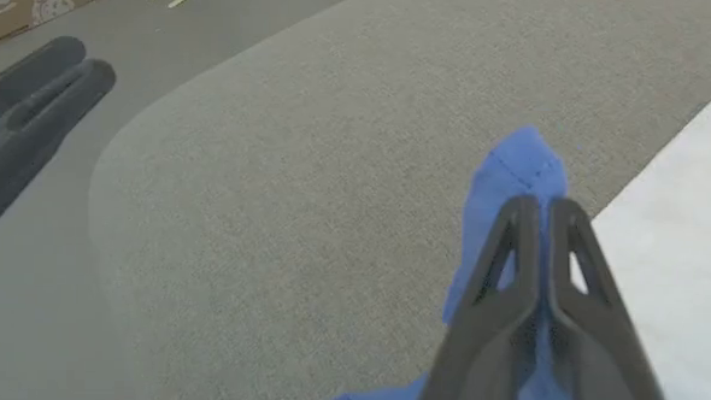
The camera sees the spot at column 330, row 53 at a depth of 52.3cm.
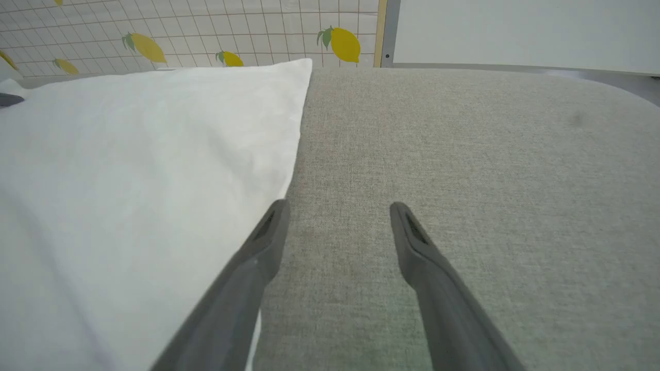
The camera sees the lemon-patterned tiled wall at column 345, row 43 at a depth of 69.1cm.
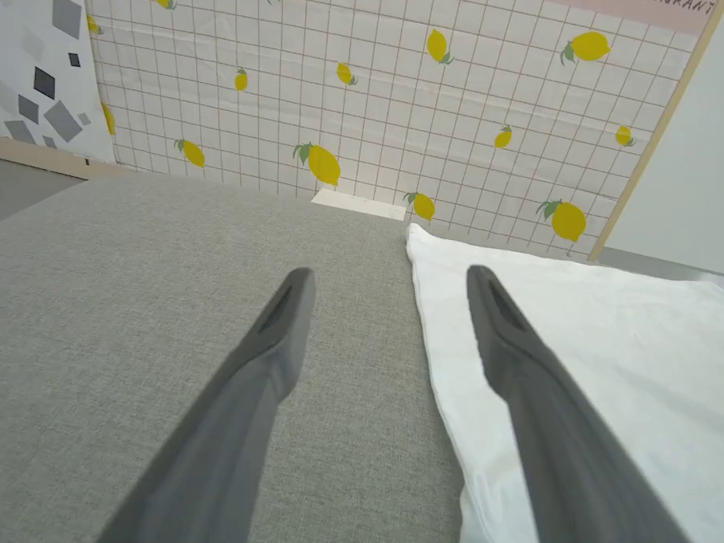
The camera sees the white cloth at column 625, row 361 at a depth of 29.0cm.
